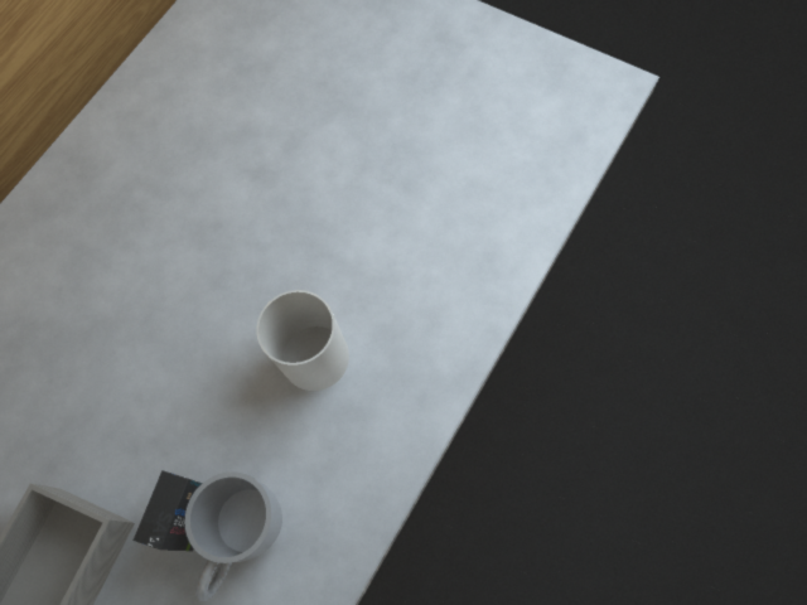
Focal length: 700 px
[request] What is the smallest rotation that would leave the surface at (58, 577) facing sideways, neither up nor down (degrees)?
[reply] 90
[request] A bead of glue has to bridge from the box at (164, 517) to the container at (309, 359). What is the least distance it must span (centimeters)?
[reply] 12.7
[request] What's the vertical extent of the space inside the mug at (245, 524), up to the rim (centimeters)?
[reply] 6.6
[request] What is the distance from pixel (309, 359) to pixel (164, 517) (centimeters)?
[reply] 18.7
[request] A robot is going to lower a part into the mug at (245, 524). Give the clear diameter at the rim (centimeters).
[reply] 6.9
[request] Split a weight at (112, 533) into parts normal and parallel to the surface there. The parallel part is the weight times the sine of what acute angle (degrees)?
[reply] 90
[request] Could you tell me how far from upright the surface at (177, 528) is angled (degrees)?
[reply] 0
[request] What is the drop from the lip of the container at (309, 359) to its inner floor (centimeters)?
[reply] 10.3
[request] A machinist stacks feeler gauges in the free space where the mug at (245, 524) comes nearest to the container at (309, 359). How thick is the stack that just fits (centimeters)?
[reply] 10.1
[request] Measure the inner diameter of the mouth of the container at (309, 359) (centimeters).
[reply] 6.9
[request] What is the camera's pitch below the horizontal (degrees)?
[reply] 69
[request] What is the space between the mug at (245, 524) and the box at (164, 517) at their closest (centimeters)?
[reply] 0.5
